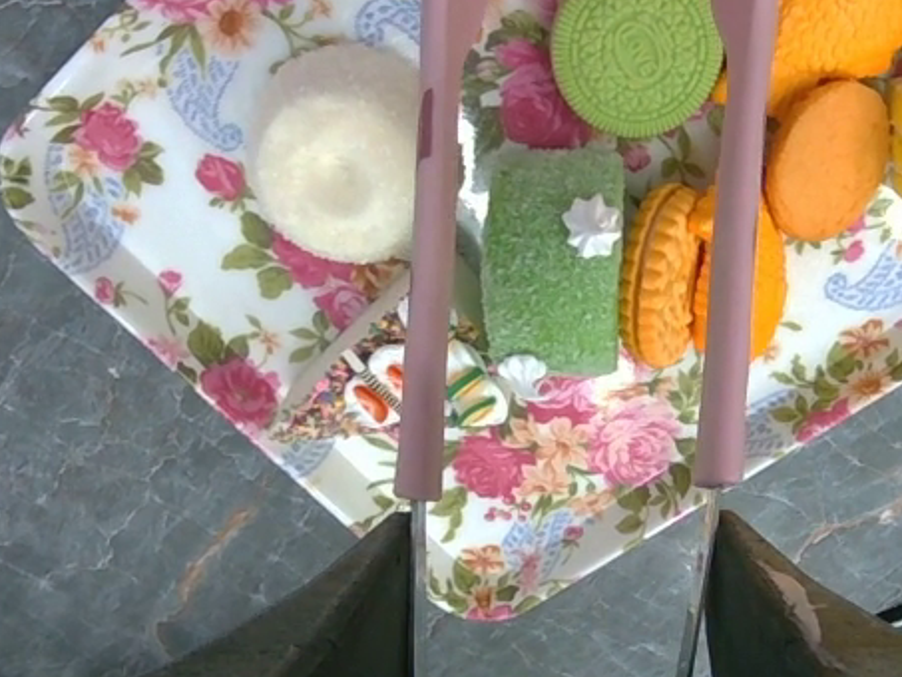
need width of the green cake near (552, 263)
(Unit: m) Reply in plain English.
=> For the green cake near (552, 263), the width is 0.034 meters.
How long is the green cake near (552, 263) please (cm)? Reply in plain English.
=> Measured end to end, the green cake near (552, 263) is approximately 5.7 centimeters.
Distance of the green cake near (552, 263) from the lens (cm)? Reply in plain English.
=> Measured from the camera, the green cake near (552, 263) is 20.8 centimeters away.
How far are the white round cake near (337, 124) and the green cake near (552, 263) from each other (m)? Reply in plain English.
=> The Euclidean distance from the white round cake near (337, 124) to the green cake near (552, 263) measures 0.062 meters.
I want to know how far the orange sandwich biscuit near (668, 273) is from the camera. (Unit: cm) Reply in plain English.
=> Relative to the camera, the orange sandwich biscuit near (668, 273) sits at a depth of 21.7 centimeters.
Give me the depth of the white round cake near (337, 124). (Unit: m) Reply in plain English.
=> The distance from the camera to the white round cake near (337, 124) is 0.208 meters.
